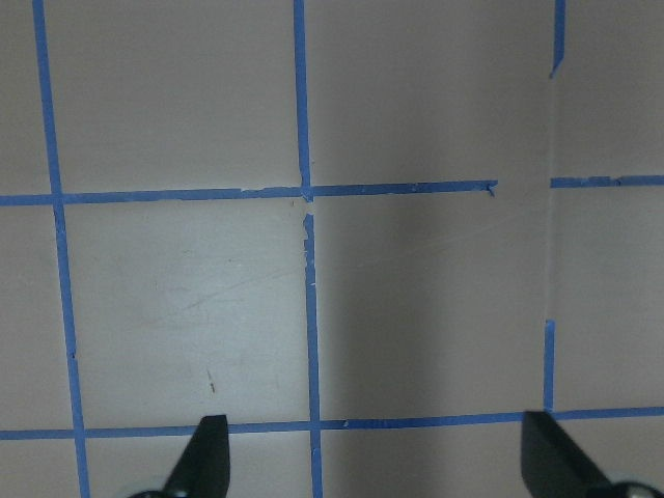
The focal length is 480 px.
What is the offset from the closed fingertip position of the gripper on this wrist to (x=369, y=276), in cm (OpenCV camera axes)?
(2.2, -3.2, 31.3)

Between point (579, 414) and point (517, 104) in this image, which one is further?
point (579, 414)

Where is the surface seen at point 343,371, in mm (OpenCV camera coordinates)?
(9, 122, 486)

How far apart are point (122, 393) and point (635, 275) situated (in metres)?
0.53

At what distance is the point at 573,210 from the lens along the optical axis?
46.8 centimetres

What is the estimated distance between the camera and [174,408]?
488 millimetres

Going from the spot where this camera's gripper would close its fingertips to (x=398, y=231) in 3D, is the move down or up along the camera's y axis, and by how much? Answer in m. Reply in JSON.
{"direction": "up", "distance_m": 0.076}

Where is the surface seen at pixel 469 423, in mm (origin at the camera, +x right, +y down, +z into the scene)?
(138, 178, 495)

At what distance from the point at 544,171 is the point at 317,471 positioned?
0.38m

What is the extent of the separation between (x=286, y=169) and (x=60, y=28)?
0.24 m

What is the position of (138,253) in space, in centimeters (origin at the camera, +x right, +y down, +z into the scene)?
(-19.1, 0.3, 46.7)

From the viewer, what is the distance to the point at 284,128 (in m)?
0.45

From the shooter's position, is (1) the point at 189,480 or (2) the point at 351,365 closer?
(1) the point at 189,480

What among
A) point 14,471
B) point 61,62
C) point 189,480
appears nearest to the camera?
point 189,480

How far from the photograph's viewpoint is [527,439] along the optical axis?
0.458 feet

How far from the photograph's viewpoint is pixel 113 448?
49.2 centimetres

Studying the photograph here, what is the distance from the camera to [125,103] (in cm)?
44.9

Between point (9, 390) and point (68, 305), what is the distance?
0.11 metres

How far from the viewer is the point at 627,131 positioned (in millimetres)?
459

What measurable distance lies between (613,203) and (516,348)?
0.17 metres

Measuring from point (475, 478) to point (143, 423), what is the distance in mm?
348

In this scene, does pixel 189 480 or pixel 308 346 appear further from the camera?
pixel 308 346

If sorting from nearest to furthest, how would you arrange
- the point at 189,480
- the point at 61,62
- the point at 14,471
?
the point at 189,480 → the point at 61,62 → the point at 14,471

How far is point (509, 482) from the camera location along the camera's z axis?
0.50 metres

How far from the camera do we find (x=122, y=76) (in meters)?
0.45

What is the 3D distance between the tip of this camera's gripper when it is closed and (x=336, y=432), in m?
0.36

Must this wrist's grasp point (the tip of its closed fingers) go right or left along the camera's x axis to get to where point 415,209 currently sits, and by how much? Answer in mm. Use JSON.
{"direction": "right", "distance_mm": 66}
